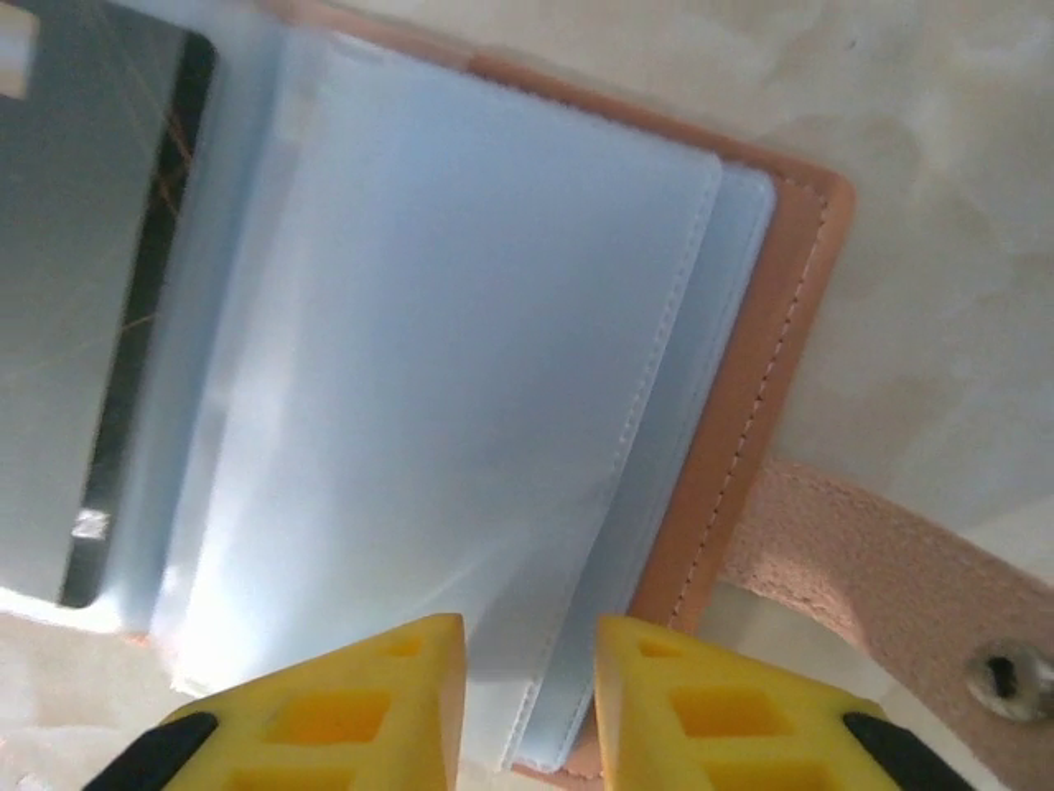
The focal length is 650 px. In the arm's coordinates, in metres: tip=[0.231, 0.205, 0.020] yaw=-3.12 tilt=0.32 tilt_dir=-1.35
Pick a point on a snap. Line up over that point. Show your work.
Snap: pixel (1012, 679)
Where the gripper would land: (534, 621)
Error right in the image ≈ 0.068 m
Error up in the image ≈ -0.003 m
Image right, in the arm's axes = (cos(yaw), sin(yaw)) = (cos(-3.12), sin(-3.12)) = (-1.000, -0.022)
Image up, in the arm's axes = (-sin(yaw), cos(yaw)) = (0.022, -1.000)
Move = error right × image right + error up × image up = 0.068 × (-1.000, -0.022) + (-0.003) × (0.022, -1.000) = (-0.068, 0.002) m
Goal = tip + move = (0.231, 0.205) + (-0.068, 0.002) = (0.163, 0.207) m
Distance to move = √((-0.068)² + 0.002²) = 0.068 m
Lined up already (within 0.02 m)? 0.068 ≥ 0.02, so no
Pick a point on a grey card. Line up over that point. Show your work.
Grey card: pixel (83, 297)
Where the gripper would land: (534, 621)
Error right in the image ≈ -0.065 m
Error up in the image ≈ 0.050 m
Image right, in the arm's axes = (cos(yaw), sin(yaw)) = (cos(-3.12), sin(-3.12)) = (-1.000, -0.022)
Image up, in the arm's axes = (-sin(yaw), cos(yaw)) = (0.022, -1.000)
Move = error right × image right + error up × image up = -0.065 × (-1.000, -0.022) + 0.050 × (0.022, -1.000) = (0.066, -0.049) m
Goal = tip + move = (0.231, 0.205) + (0.066, -0.049) = (0.297, 0.156) m
Distance to move = √(0.066² + (-0.049)²) = 0.082 m
Lined up already (within 0.02 m)? 0.082 ≥ 0.02, so no
